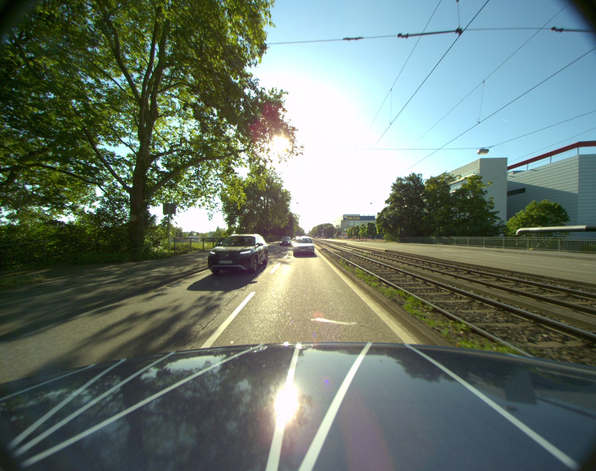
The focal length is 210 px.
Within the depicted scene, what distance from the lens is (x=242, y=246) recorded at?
34.8ft

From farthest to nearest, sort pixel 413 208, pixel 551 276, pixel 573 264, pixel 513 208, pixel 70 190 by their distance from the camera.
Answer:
pixel 513 208, pixel 413 208, pixel 70 190, pixel 573 264, pixel 551 276

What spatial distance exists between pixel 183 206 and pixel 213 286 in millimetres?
14352

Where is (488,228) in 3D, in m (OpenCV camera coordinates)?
(28.77, -1.47, 31.81)

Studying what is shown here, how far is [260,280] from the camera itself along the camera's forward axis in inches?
309

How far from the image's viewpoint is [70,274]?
27.1 feet

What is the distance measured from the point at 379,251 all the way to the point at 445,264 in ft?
32.1

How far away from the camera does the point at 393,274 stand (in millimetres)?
9502

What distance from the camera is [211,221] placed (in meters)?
20.3

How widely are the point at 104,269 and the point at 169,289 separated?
497cm

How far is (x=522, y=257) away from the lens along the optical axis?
16.9 meters

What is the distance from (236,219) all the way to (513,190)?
87854 mm

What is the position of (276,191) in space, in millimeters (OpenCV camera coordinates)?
(-4851, -9997, 44959)

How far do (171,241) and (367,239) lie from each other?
65716 millimetres

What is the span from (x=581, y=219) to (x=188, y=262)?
284ft

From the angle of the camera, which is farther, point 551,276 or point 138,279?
point 551,276

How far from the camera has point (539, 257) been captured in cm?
1612

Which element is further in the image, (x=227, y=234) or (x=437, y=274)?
(x=227, y=234)

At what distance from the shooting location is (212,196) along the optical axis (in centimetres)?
2075

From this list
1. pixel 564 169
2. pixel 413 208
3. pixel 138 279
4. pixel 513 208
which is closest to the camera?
pixel 138 279

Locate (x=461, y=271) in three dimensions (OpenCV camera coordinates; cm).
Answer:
(802, 167, 1033)

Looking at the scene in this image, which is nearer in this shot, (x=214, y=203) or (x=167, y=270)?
(x=167, y=270)

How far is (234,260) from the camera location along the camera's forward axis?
26.0ft
